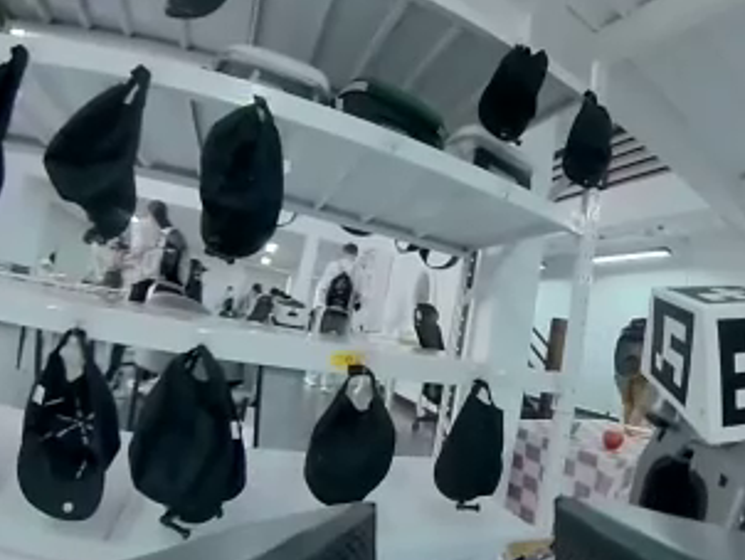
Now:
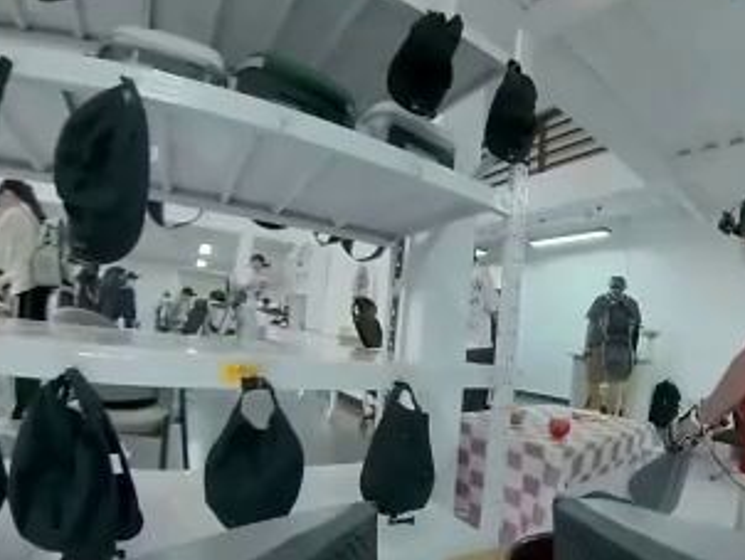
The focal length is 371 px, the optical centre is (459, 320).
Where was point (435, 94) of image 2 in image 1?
[520, 123]
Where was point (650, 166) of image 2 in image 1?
[713, 188]
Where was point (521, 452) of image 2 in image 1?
[575, 460]
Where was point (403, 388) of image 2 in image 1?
[481, 385]
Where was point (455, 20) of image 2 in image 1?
[540, 55]
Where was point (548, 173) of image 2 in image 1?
[611, 191]
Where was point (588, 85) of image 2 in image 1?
[655, 107]
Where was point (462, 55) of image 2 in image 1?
[546, 88]
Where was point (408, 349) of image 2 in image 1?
[475, 353]
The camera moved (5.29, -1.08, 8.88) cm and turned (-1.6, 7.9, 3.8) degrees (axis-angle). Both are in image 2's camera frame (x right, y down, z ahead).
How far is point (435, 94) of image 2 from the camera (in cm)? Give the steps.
In image 1: (520, 123)
Lens distortion: too large to triangulate
Depth by eye ≈ 73.8 cm
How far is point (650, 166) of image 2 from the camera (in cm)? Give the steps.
In image 1: (713, 188)
Lens distortion: too large to triangulate
Depth by eye ≈ 280.3 cm
